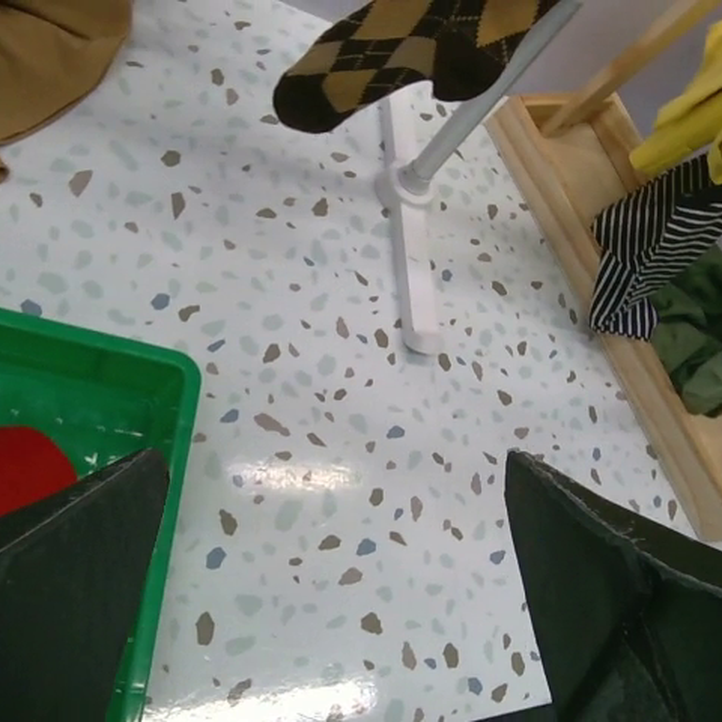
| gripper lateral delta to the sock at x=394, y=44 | Right by 1.2 in |
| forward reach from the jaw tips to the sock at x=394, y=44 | 13.7 in |
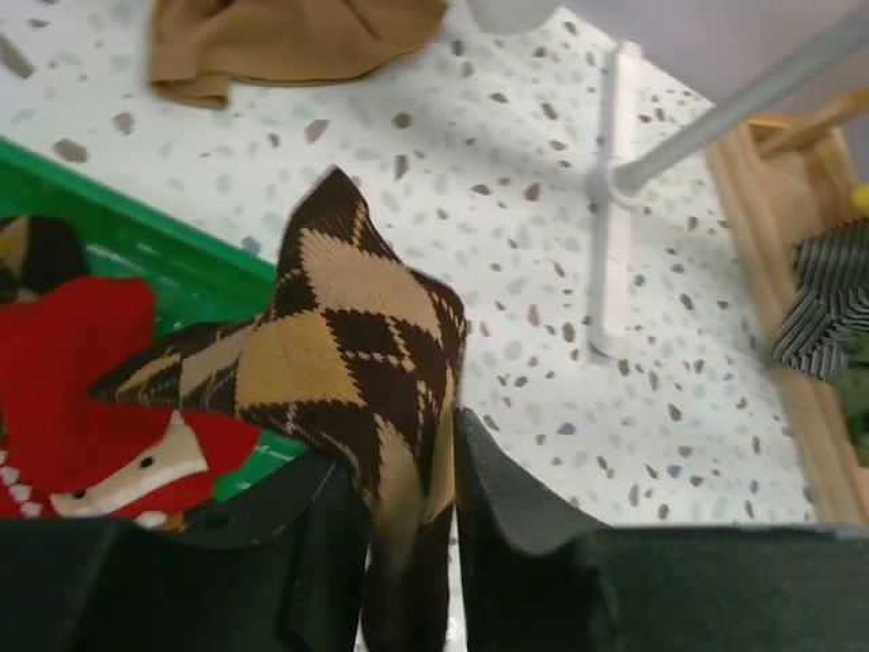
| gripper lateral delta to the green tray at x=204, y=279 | Left by 5.6 in |
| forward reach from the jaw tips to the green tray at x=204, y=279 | 6.6 in |
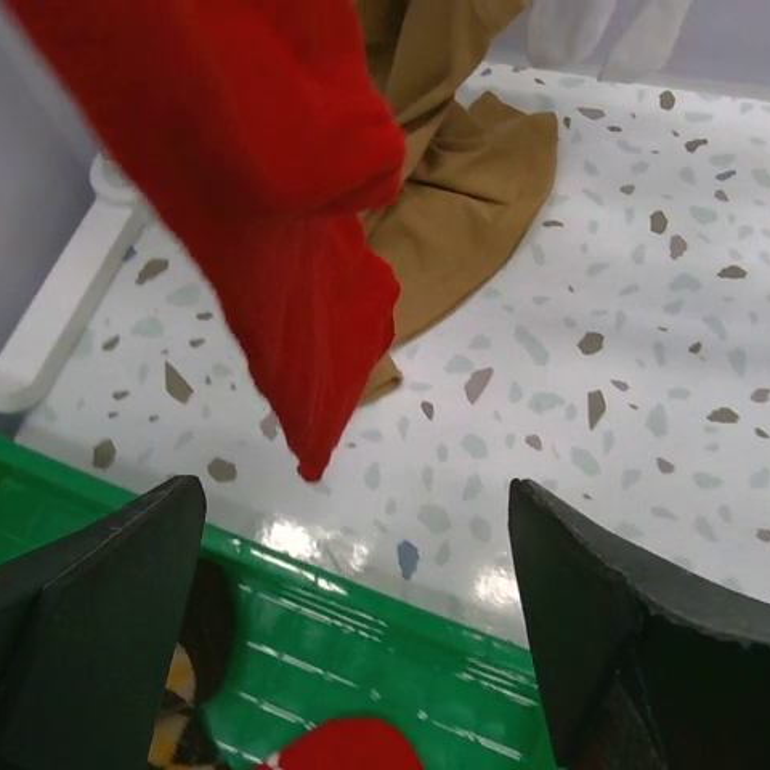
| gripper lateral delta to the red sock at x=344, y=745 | Left by 0.6 in |
